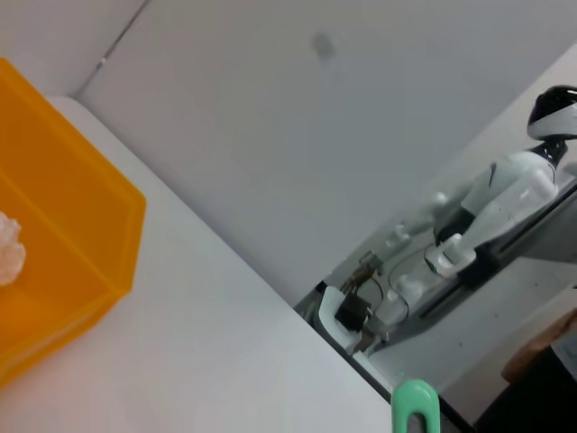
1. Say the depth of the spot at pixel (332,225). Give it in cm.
70.7 centimetres
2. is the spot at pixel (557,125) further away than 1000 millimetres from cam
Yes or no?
Yes
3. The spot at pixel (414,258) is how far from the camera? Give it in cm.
186.6 centimetres
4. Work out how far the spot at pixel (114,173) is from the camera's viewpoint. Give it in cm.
37.8 centimetres
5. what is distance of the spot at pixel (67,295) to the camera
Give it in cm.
39.6 centimetres
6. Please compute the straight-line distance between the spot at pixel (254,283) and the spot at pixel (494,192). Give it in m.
1.369 metres
